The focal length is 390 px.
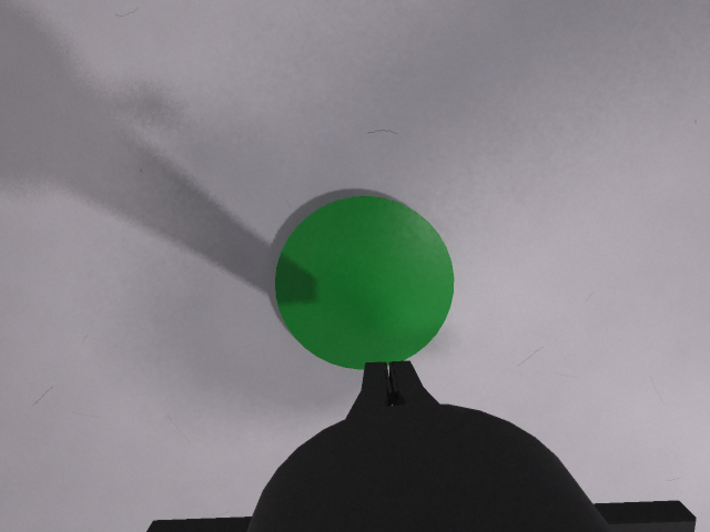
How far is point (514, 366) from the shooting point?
0.21m

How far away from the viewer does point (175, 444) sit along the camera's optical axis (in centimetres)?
22.4

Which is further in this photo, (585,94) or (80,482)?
(80,482)

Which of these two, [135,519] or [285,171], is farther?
[135,519]

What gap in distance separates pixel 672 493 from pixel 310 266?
10.07 inches

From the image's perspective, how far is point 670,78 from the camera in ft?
0.60

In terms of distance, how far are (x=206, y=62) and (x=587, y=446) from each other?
28.9 centimetres

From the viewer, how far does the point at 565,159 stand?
0.628ft

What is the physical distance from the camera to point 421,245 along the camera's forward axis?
0.20 meters

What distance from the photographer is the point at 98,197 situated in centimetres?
19.4

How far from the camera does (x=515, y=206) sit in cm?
19.6

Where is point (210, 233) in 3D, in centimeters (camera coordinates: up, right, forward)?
(1.7, -7.4, 19.8)

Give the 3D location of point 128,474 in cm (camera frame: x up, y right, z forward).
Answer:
(-12.3, -13.3, 22.8)

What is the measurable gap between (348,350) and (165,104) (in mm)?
152

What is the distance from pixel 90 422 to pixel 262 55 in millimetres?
219

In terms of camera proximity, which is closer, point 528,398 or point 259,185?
point 259,185

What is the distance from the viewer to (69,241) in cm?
19.8
